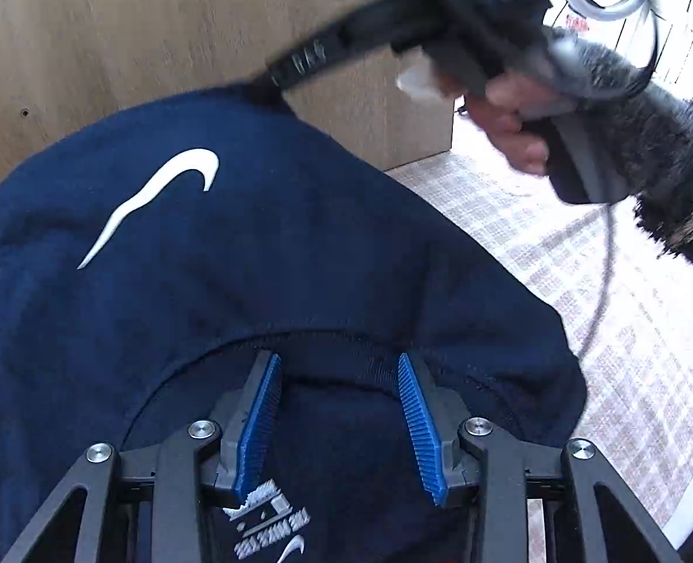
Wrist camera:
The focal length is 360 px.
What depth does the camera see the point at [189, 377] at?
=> 126 mm
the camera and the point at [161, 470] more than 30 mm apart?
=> yes
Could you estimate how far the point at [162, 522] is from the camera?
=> 49 mm
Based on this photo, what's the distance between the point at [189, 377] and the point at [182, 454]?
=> 63 mm
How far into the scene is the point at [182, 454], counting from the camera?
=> 68 mm
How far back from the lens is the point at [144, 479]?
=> 64 mm
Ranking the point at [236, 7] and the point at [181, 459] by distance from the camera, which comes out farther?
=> the point at [236, 7]
